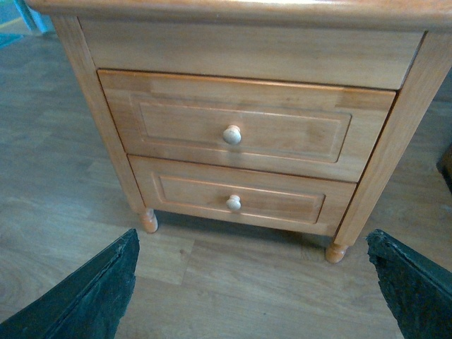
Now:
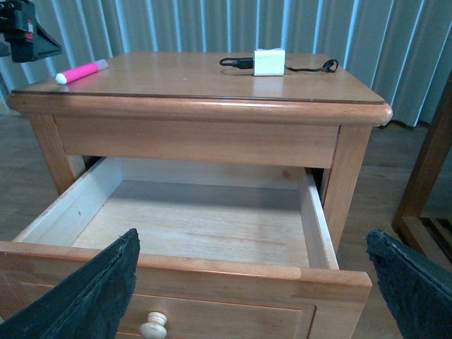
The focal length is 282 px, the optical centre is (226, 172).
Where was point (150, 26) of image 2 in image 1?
out of view
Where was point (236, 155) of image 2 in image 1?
[288, 69]
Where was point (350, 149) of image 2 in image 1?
[431, 64]
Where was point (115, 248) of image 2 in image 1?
on the gripper
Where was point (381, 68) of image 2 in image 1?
out of view
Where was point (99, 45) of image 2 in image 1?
out of view
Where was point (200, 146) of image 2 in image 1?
[246, 58]
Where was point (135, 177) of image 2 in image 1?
hidden
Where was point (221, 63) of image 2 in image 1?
out of view
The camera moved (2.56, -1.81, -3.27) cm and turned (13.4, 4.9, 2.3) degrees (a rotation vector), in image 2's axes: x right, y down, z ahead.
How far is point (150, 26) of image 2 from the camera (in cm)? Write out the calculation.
Same point in image 1: out of view, so can't triangulate
Estimated depth: about 154.2 cm
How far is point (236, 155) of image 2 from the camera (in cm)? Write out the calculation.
Same point in image 1: (288, 69)
Lens distortion: small
Corrected for the turn = (288, 69) rotated by (-13.4, -4.9, -2.3) degrees = (258, 138)
Disparity in x = 258 - 236 = 22 px
Pixels from centre = 258 - 226 = 32 px
Depth = (focal length * move right - pixels from centre * move ahead) / disparity = (282 * 2.56 - 32 * (-3.27)) / 22 = (721.92 - (-104.64)) / 22 = 826.56 / 22 = 37.6 cm
